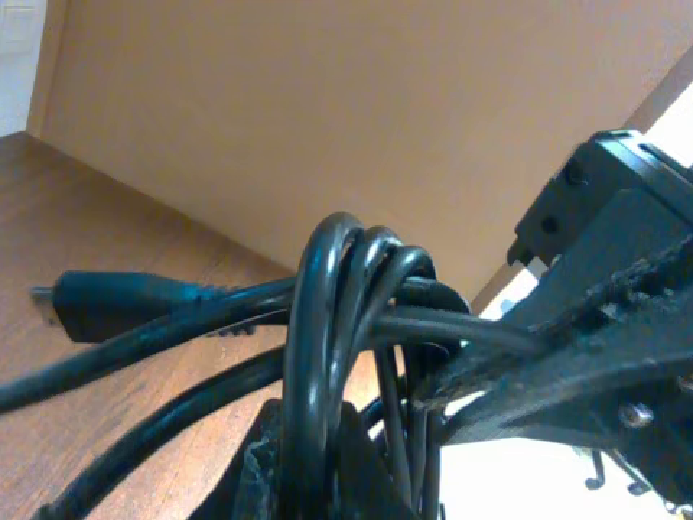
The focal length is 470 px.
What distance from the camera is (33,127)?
0.781 m

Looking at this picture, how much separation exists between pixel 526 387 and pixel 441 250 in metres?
0.710

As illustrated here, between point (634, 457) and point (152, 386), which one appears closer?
point (634, 457)

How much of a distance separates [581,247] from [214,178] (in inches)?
29.30

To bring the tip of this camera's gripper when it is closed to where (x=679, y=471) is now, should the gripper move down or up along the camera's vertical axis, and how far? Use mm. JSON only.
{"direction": "down", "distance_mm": 28}

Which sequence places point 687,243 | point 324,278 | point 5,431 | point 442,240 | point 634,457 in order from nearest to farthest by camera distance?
1. point 324,278
2. point 687,243
3. point 634,457
4. point 5,431
5. point 442,240

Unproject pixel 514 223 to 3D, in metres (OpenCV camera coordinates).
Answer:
(0.271, -0.059, 0.775)

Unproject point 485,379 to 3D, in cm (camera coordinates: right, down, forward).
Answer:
(3.4, 3.0, 11.8)

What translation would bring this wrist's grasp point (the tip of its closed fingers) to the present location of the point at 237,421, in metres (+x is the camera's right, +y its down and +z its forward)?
(-0.119, 0.152, 0.437)

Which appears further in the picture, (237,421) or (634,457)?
(237,421)

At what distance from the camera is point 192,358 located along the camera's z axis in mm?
570

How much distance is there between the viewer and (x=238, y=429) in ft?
1.721

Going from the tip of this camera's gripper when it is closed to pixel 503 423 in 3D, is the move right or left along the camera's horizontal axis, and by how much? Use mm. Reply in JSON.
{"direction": "right", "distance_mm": 48}

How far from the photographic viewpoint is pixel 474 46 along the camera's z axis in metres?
0.668

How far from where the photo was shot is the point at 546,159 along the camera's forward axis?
73.0cm

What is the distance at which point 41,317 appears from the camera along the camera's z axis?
1.656 feet

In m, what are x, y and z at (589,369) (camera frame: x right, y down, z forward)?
(0.056, 0.025, 0.111)

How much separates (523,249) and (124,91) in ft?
2.489

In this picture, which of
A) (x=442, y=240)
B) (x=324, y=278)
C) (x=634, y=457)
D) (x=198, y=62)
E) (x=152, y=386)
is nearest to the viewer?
(x=324, y=278)

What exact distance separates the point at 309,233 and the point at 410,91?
285 mm

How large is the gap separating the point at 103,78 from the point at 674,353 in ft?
2.794

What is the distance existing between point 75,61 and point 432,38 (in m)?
0.566

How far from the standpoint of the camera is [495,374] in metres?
0.118

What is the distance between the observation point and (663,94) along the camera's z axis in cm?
67.4

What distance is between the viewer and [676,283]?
124 mm

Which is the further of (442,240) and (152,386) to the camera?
(442,240)

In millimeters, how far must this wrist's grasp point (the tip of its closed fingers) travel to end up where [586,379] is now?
65
